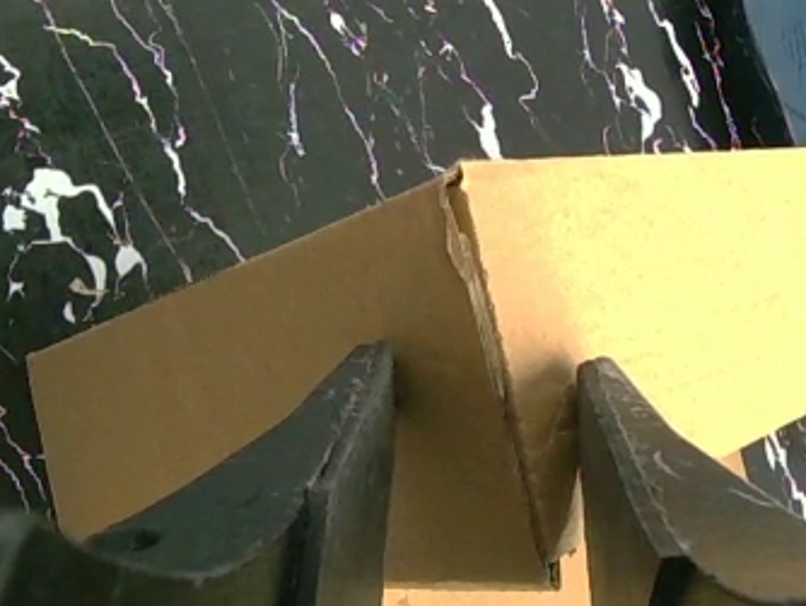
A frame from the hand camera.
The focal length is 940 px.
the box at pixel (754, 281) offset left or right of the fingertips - right by 5.3 cm
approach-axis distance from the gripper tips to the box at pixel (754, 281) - 3.9 cm
